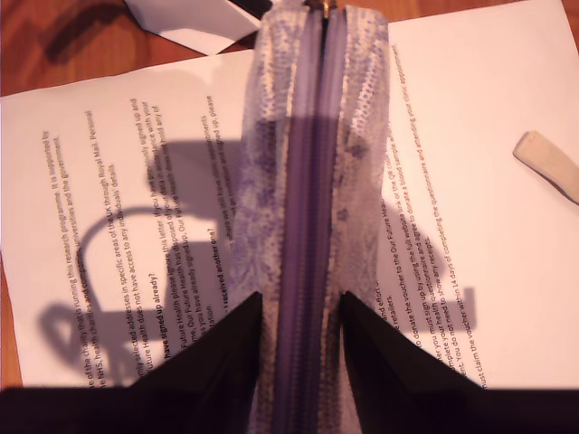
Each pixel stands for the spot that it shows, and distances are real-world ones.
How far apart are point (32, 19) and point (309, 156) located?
0.183 metres

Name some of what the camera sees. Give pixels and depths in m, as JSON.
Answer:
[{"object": "shut zipper", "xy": [309, 218], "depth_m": 0.105}]

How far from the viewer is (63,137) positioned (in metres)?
0.196

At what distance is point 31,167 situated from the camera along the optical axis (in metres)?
0.194

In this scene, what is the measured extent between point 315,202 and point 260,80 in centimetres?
4.0

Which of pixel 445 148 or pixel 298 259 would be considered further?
pixel 445 148

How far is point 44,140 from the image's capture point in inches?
7.69

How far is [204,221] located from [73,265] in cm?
6.2

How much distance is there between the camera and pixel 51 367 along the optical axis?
0.185m

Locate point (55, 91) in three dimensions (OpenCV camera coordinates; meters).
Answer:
(-0.116, -0.061, 0.198)

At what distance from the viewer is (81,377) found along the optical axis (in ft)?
0.609

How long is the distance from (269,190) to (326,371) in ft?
0.157

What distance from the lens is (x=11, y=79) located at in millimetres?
197

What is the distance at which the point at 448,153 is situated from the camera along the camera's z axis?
0.675ft

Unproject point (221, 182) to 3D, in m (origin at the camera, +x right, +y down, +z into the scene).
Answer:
(-0.036, -0.018, 0.198)

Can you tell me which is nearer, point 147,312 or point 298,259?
point 298,259

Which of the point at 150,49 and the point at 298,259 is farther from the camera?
the point at 150,49

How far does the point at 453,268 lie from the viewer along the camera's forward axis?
200 mm
